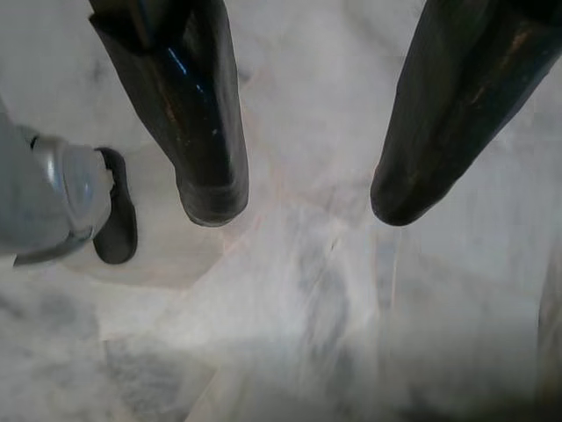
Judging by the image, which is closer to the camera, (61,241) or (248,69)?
(61,241)

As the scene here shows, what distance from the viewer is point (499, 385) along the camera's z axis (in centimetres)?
76.0

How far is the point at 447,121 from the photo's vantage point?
0.06m

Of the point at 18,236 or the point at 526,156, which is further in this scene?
the point at 526,156

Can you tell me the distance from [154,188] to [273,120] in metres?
0.24

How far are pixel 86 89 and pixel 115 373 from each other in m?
0.47

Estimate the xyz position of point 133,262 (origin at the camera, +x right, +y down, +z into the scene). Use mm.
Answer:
(-247, 79, 567)

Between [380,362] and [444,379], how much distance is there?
16.9 centimetres

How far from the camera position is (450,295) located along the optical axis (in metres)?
0.67

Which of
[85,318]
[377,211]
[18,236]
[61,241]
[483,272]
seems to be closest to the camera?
[377,211]

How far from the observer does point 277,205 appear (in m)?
0.61

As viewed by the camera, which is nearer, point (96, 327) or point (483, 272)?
point (96, 327)

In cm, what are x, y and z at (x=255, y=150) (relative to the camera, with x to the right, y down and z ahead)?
(-4.9, -11.1, 60.6)

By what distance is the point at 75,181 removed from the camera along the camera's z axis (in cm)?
27.7

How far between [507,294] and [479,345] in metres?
0.12

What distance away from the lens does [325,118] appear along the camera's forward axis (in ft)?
2.06

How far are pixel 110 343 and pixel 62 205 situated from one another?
0.39 m

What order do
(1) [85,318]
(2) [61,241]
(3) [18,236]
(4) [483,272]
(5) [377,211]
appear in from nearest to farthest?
(5) [377,211], (3) [18,236], (2) [61,241], (1) [85,318], (4) [483,272]

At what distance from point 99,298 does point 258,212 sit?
29.4cm

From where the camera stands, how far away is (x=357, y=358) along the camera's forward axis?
61.9 cm

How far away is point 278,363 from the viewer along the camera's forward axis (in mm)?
593

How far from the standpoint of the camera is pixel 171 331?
57.0cm

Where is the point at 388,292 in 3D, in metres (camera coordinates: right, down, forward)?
(0.194, 0.144, 0.636)
